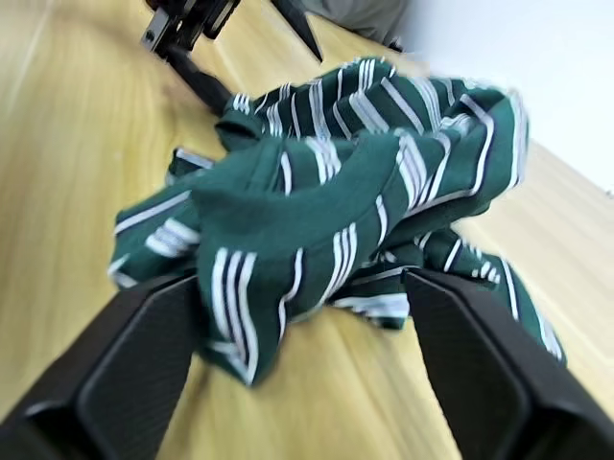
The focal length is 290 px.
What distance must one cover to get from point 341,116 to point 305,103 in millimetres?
28

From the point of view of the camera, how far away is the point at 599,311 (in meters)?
0.219

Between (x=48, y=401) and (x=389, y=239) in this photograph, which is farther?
(x=389, y=239)

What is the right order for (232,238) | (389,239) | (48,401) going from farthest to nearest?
1. (389,239)
2. (232,238)
3. (48,401)

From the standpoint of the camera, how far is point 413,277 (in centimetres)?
9.4

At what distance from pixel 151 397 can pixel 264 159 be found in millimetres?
79

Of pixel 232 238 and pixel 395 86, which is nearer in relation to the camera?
pixel 232 238

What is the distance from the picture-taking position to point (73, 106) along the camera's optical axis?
16.9 centimetres

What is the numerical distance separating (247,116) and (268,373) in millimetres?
168

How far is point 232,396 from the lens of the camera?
0.309 ft

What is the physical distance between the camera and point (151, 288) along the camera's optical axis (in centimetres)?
7.2

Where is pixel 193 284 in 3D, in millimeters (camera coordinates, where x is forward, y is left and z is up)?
(88, 34, -11)

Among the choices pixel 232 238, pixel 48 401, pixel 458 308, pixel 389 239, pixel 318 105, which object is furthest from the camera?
pixel 318 105

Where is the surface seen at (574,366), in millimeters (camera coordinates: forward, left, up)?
(167, -155, -68)

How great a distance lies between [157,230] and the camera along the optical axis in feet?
0.317

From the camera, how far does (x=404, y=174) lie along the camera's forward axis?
0.374 feet

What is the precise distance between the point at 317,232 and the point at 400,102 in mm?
123

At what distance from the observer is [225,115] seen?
196 millimetres

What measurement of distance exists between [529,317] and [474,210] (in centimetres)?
7.4

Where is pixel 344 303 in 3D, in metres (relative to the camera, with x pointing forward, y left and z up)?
(0.136, -0.018, -0.026)

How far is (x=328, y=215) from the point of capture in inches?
3.96

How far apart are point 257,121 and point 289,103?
1.02 inches

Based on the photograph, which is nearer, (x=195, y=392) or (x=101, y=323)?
(x=101, y=323)
